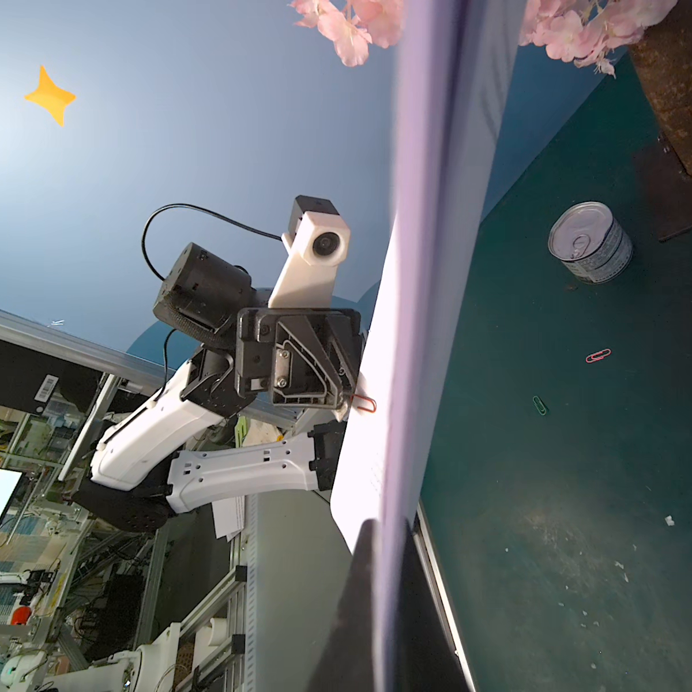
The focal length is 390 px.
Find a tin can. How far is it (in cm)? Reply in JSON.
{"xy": [589, 241], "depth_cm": 46.3}
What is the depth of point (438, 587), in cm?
50.6
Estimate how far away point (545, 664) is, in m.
0.386
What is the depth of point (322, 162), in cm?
65.6
